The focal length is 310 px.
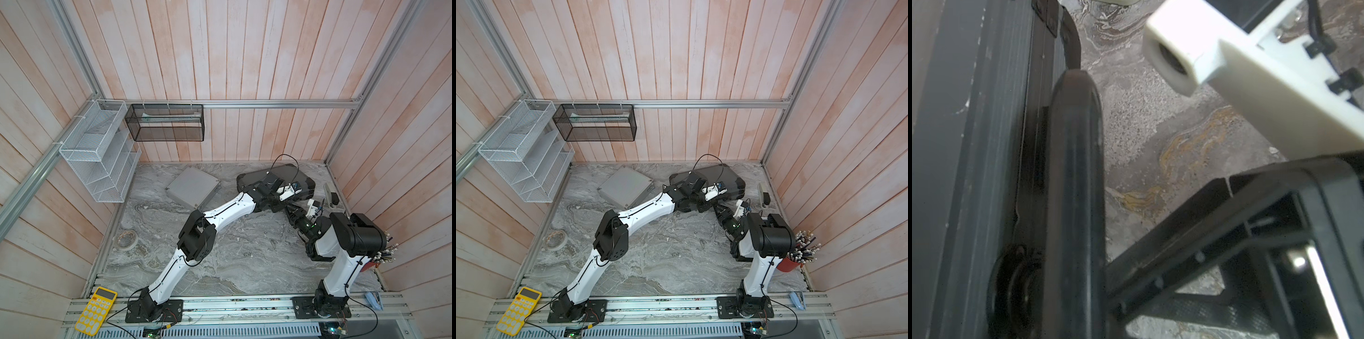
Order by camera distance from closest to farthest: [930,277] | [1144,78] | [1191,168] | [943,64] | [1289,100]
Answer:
[930,277]
[943,64]
[1289,100]
[1191,168]
[1144,78]

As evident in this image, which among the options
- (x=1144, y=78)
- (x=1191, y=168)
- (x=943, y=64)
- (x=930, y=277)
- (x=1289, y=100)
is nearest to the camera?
(x=930, y=277)

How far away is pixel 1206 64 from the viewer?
0.120 metres

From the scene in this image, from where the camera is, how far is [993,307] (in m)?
0.076

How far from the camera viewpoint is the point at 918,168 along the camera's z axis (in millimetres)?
74

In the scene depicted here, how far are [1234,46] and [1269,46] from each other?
0.045ft

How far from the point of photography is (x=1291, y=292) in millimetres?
103

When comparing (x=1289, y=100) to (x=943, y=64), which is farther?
(x=1289, y=100)

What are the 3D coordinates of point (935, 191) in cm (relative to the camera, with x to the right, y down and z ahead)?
(-5.3, 0.5, 7.3)

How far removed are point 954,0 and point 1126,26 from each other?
0.716ft

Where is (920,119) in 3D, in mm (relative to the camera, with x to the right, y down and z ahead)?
(-63, -13, 79)

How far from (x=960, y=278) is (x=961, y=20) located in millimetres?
78

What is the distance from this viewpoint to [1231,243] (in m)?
0.107

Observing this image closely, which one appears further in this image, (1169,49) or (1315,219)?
(1169,49)

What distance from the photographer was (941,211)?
0.072m

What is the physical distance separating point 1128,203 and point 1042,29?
0.144 meters

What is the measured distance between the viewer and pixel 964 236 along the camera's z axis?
7.4 centimetres

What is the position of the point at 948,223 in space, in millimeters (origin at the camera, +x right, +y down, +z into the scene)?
(-48, 13, 72)

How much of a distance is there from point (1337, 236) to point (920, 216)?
0.108 metres

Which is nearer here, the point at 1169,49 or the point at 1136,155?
the point at 1169,49

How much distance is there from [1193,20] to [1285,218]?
68mm

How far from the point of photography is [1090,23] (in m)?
0.295

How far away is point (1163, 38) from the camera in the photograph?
119 millimetres
